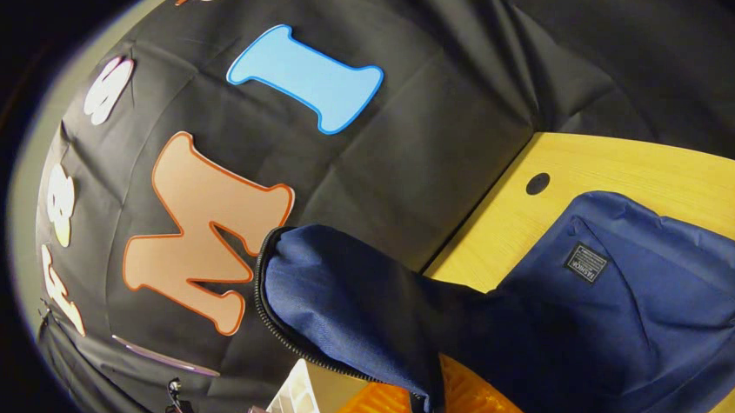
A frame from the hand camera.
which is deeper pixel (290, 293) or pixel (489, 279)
Pixel (489, 279) is further away.

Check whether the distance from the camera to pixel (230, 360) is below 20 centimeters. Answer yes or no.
no

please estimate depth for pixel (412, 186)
Around 40 centimeters.

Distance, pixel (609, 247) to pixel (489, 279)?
Around 19 centimeters, point to point.

